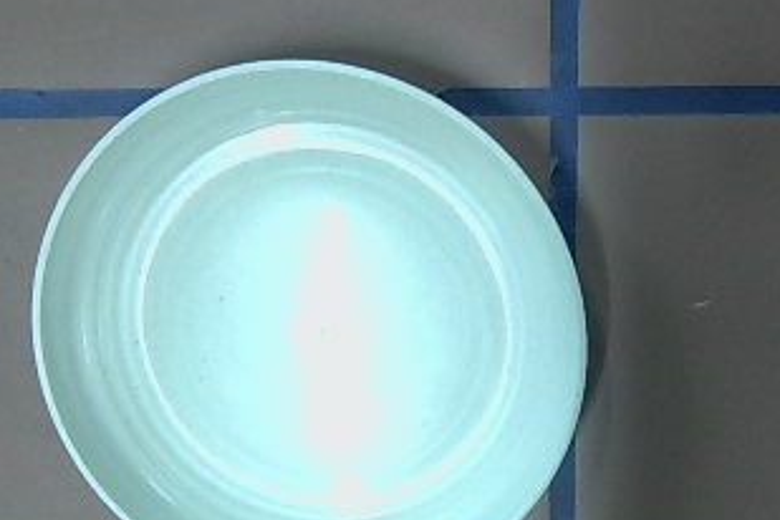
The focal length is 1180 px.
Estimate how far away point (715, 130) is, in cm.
41.4
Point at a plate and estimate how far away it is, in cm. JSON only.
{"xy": [311, 306], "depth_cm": 43.1}
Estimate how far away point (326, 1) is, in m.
0.408
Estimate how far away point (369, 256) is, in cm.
42.5
